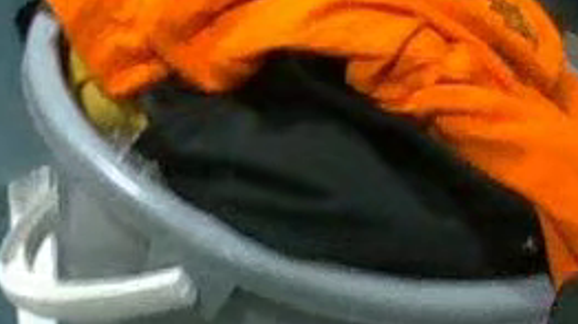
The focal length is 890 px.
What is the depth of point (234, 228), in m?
0.335
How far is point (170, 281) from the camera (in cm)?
34.0
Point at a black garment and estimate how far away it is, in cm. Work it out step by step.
Position in the image: (294, 159)
Opposite edges: (177, 82), (508, 275)
Span in the image = sqrt((508 - 177)**2 + (275 - 82)**2) = 383 px
Physical span ~ 15.8 cm
Depth = focal length * physical span / span in the image = 890 * 15.8 / 383 = 36.7 cm
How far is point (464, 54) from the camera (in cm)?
35.3
